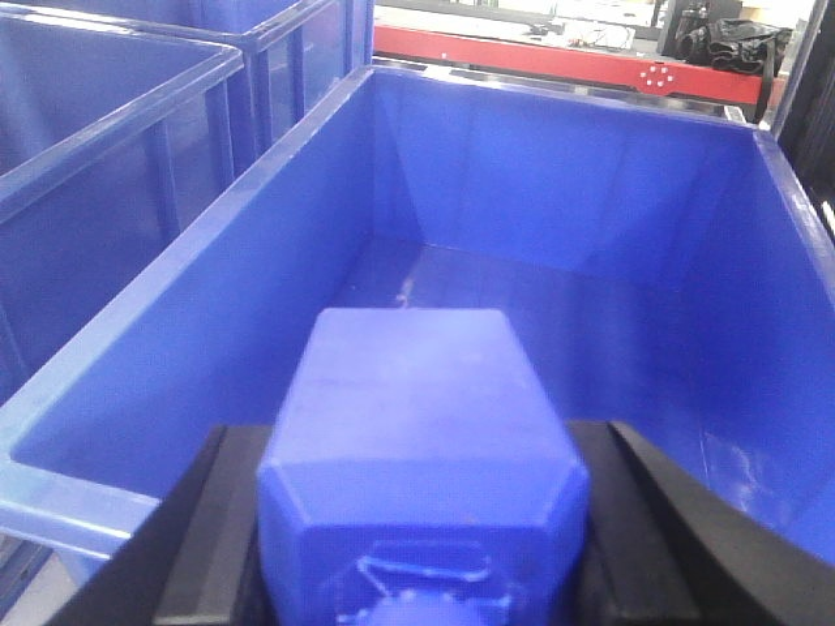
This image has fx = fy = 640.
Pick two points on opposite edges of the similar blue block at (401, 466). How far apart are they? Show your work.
Physical size ≈ 3.7 cm
Edge pixels: (260, 466), (585, 466)
Size in pixels = 585 − 260 = 325 px
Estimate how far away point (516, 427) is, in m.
0.081
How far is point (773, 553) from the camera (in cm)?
7.0
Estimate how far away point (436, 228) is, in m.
0.630
